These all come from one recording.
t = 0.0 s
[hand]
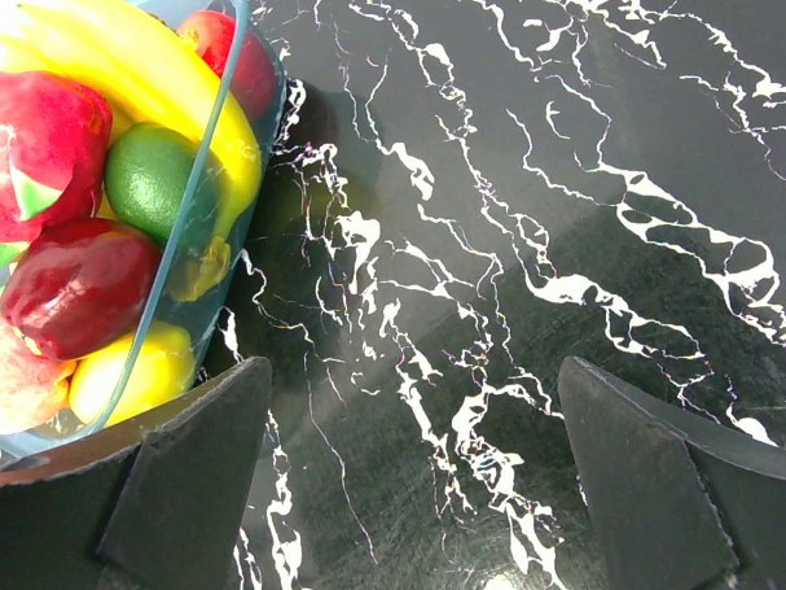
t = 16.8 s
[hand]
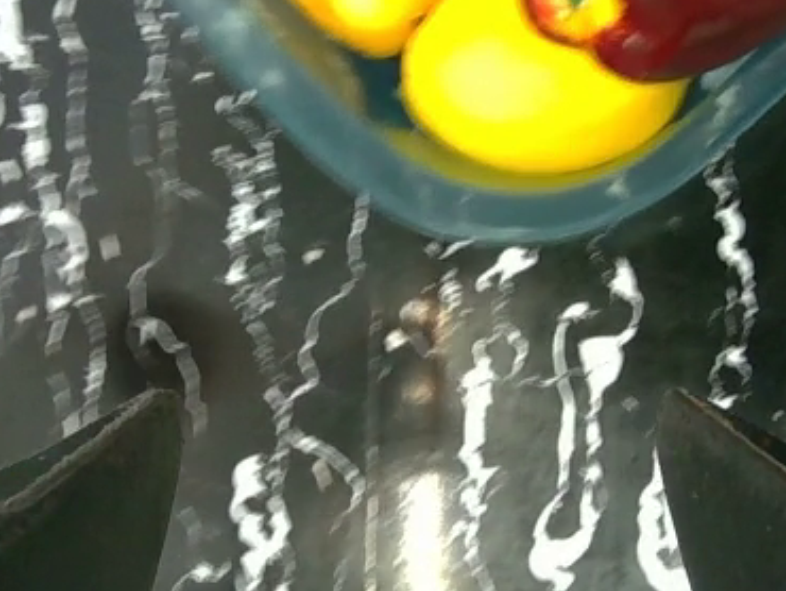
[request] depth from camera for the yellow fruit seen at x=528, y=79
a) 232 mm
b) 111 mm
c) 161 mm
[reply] a) 232 mm
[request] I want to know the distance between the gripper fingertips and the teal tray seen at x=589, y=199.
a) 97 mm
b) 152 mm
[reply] a) 97 mm
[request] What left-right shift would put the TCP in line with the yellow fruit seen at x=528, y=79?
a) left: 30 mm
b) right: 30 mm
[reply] b) right: 30 mm
